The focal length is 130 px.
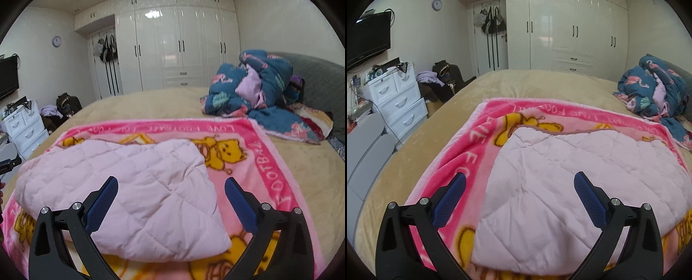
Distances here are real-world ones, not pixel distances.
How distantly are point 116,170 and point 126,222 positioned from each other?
4.30 inches

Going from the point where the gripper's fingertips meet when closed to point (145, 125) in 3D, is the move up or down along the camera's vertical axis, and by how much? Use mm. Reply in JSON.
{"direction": "up", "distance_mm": 110}

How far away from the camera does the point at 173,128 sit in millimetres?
573

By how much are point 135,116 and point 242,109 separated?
2.059 feet

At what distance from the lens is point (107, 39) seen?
2.146m

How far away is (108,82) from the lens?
109.40 inches

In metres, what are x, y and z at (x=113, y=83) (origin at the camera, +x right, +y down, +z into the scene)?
(-1.419, -1.441, 2.797)

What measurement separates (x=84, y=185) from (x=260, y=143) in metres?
0.557

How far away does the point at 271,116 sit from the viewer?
1.795 feet

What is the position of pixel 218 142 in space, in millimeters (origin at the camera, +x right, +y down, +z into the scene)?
(171, 5, 455)

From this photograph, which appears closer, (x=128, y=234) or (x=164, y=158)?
(x=128, y=234)

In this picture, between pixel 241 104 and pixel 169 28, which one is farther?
pixel 169 28

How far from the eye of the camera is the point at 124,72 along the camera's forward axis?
2.167 metres

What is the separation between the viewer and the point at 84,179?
209mm

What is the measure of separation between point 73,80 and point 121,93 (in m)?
1.289

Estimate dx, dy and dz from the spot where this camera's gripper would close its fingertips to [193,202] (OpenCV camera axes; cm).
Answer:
(3.2, 5.4, 5.0)

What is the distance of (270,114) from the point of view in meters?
0.557

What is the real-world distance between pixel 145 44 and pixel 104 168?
2485mm

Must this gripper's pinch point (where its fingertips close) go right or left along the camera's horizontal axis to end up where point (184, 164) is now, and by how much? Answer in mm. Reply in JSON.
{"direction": "right", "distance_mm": 24}

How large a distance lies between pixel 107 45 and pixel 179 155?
132.52 inches

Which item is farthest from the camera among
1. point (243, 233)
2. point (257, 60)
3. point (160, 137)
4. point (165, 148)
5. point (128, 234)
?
point (257, 60)

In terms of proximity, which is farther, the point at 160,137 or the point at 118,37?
the point at 118,37

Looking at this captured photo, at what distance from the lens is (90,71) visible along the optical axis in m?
2.513

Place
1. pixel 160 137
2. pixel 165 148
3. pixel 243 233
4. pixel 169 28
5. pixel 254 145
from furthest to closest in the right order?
pixel 169 28 → pixel 160 137 → pixel 254 145 → pixel 165 148 → pixel 243 233

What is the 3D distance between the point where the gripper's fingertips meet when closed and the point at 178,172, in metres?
0.110

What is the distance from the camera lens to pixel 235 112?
2.035ft

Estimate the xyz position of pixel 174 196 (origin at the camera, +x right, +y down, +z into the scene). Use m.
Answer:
(0.004, 0.084, 0.192)
